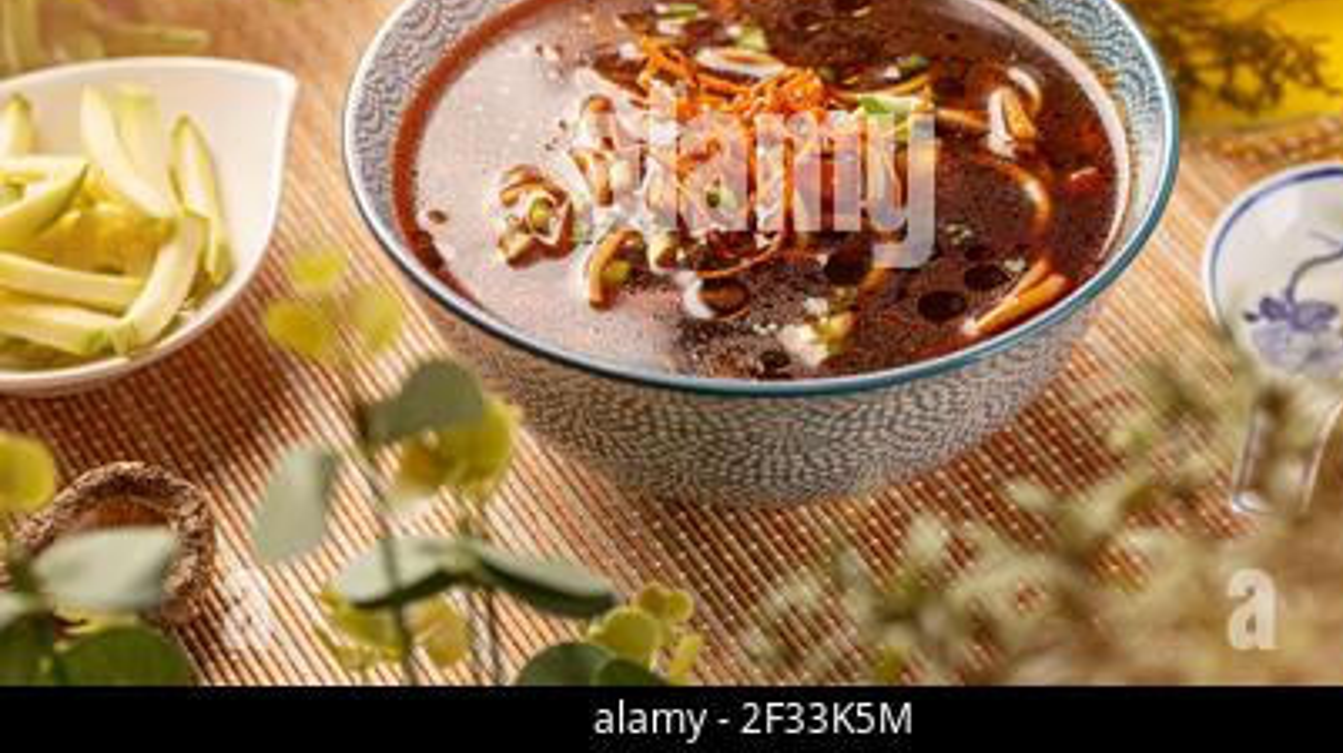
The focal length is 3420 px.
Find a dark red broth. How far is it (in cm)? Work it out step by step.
Position in the image: (805, 55)
Edges: (396, 162), (1120, 169)
Size in the image = √((1120 − 396)² + (169 − 162)²) = 724 px
Physical size ≈ 15.8 cm
Distance = focal length × physical size ÷ size in the image = 3420 × 15.8 ÷ 724 = 74.6 cm
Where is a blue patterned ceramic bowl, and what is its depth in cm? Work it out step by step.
Position in the image: (728, 409)
Edges: (353, 182), (1157, 215)
Size in the image = √((1157 − 353)² + (215 − 182)²) = 805 px
Physical size ≈ 16.2 cm
Distance = focal length × physical size ÷ size in the image = 3420 × 16.2 ÷ 805 = 68.8 cm
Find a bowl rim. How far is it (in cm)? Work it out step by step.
Position in the image: (771, 386)
Edges: (349, 185), (1173, 179)
Size in the image = √((1173 − 349)² + (185 − 179)²) = 824 px
Physical size ≈ 16.4 cm
Distance = focal length × physical size ÷ size in the image = 3420 × 16.4 ÷ 824 = 68.1 cm
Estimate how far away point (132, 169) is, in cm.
77.9
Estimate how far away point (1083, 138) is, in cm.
74.9
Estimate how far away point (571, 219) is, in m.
0.73
